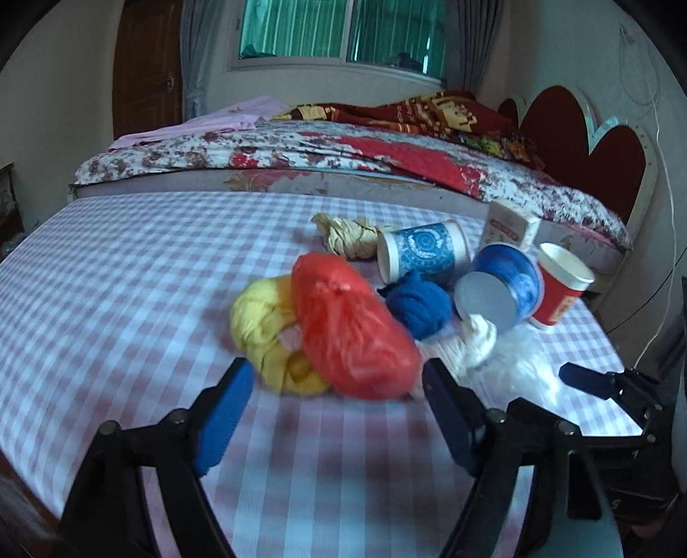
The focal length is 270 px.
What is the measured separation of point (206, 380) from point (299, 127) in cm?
76.4

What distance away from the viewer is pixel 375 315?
0.486 feet

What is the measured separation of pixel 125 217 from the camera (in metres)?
0.357

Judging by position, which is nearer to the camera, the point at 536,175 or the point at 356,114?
the point at 536,175

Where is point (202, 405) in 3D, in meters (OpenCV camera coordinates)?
(-0.048, 0.043, 0.076)

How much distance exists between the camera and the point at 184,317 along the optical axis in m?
0.212

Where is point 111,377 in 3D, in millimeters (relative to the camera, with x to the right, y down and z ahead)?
(-187, 77, 144)

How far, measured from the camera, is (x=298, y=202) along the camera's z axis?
1.453 feet

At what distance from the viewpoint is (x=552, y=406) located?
0.417ft

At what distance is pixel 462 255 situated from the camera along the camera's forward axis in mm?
255

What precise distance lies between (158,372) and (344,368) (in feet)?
0.489

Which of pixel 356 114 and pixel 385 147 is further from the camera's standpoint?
pixel 356 114

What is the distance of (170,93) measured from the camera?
4.528ft

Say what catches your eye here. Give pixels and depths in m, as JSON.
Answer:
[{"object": "blue-patterned paper cup", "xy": [425, 251], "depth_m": 0.252}, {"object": "red paper cup", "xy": [560, 286], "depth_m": 0.210}, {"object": "white crumpled tissue", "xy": [477, 338], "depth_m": 0.167}, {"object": "glossy red plastic bag", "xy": [352, 325], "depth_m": 0.137}, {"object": "blue cup", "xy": [501, 286], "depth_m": 0.199}, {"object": "small carton", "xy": [512, 224], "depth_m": 0.225}]

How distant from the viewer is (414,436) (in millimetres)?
152

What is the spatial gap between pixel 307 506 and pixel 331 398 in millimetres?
78

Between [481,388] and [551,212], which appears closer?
[481,388]

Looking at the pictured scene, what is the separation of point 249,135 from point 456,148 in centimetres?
82.7
